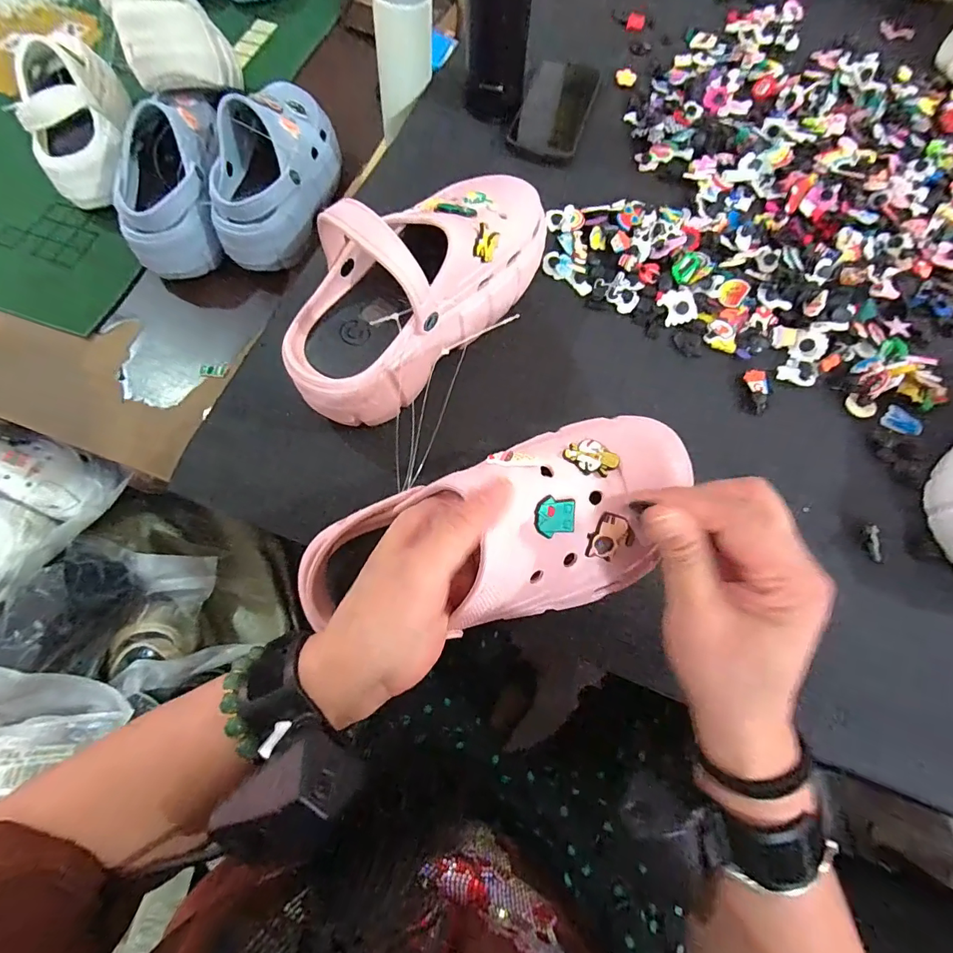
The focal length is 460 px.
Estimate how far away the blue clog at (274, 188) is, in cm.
56.3
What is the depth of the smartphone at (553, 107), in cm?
53.0
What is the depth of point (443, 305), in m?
0.309
